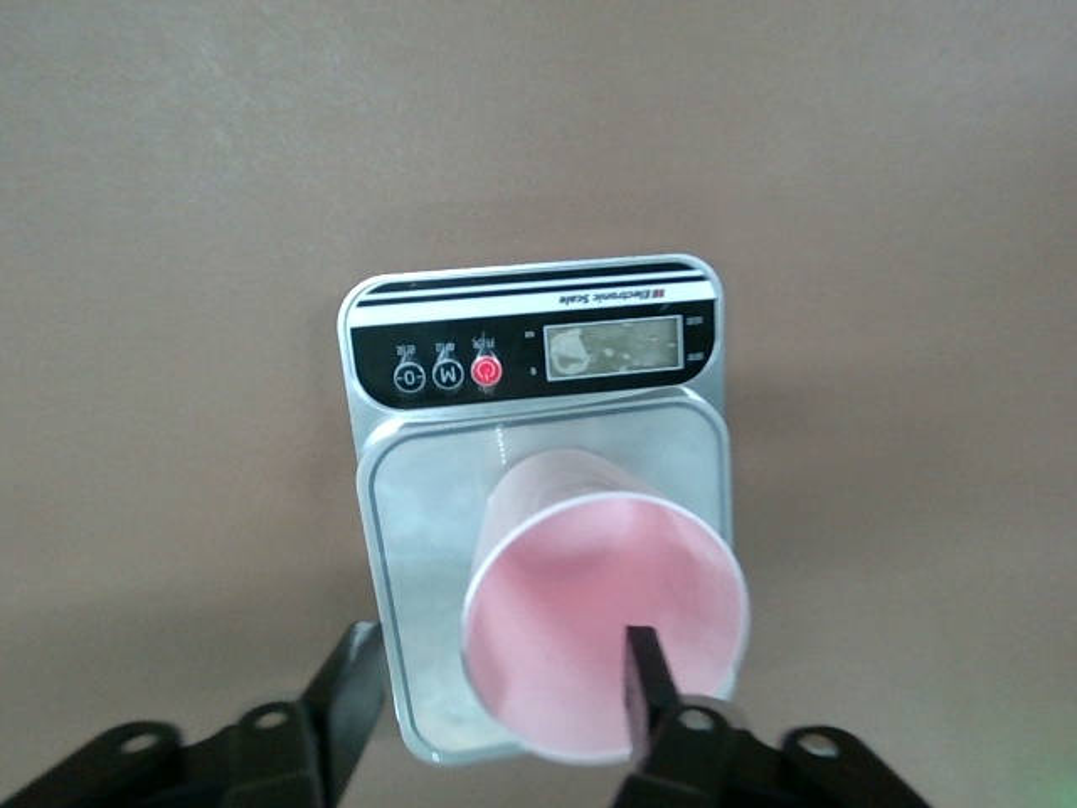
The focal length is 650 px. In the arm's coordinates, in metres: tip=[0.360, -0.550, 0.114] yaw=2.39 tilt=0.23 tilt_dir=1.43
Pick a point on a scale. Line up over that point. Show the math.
Scale: pixel (488, 369)
Where the gripper would land: (495, 599)
Offset right in the picture ~ 0.004 m
Offset up in the picture ~ 0.052 m
Picture right, in the arm's axes = (cos(yaw), sin(yaw)) = (cos(2.39), sin(2.39)) = (-0.731, 0.683)
Picture up, in the arm's axes = (-sin(yaw), cos(yaw)) = (-0.683, -0.731)
Move = offset right * picture right + offset up * picture up = 0.004 * (-0.731, 0.683) + 0.052 * (-0.683, -0.731) = (-0.038, -0.035) m
New position = tip + move = (0.360, -0.550) + (-0.038, -0.035) = (0.322, -0.585) m
Distance to move = sqrt((-0.038)**2 + (-0.035)**2) = 0.052 m
Lined up to begin with (within 0.02 m)? 0.052 >= 0.02, so no
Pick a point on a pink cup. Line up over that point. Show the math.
Pink cup: pixel (584, 556)
Where the gripper would land: (495, 599)
Offset right in the picture ~ 0.038 m
Offset up in the picture ~ -0.022 m (measured parallel to the ground, though from here the point appears above the landing spot)
Picture right, in the arm's axes = (cos(yaw), sin(yaw)) = (cos(2.39), sin(2.39)) = (-0.731, 0.683)
Picture up, in the arm's axes = (-sin(yaw), cos(yaw)) = (-0.683, -0.731)
Move = offset right * picture right + offset up * picture up = 0.038 * (-0.731, 0.683) + (-0.022) * (-0.683, -0.731) = (-0.013, 0.042) m
New position = tip + move = (0.360, -0.550) + (-0.013, 0.042) = (0.347, -0.508) m
Distance to move = sqrt((-0.013)**2 + 0.042**2) = 0.044 m
Lined up to begin with (within 0.02 m)? 0.044 >= 0.02, so no
